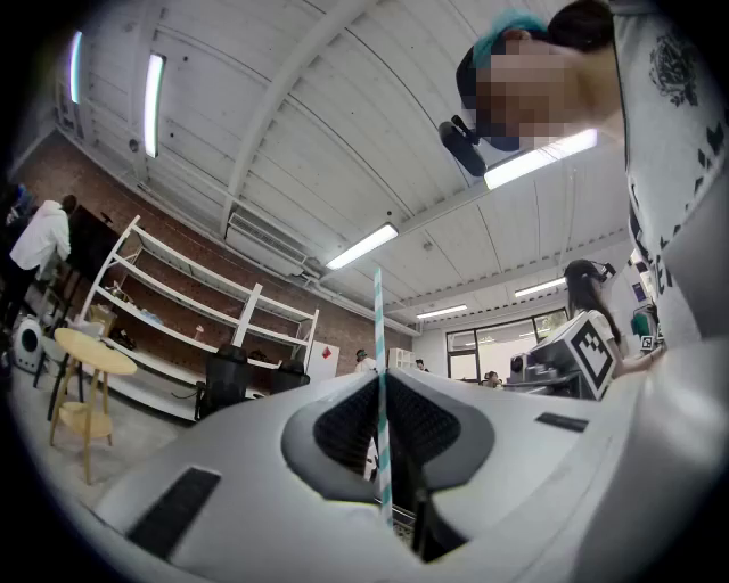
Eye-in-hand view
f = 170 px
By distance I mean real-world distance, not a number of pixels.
The segment joining pixel (422, 170) and pixel (460, 370) has a length of 4.5 meters.
The estimated depth of pixel (422, 170) from the camera is 1.4 meters.
Between pixel (460, 370) and pixel (272, 194), the one more in the foreground is pixel (272, 194).
Judging by eye, pixel (398, 207) is 1.7 meters from the camera.
The distance of pixel (294, 227) from pixel (355, 248) is about 1.0 meters.
Measured in 3D, the distance from pixel (411, 286) to pixel (398, 207) is 1.7 meters.
The image puts pixel (294, 227) at a depth of 2.1 meters.
Out of pixel (355, 248) and pixel (411, 286), the one further from the camera is pixel (411, 286).
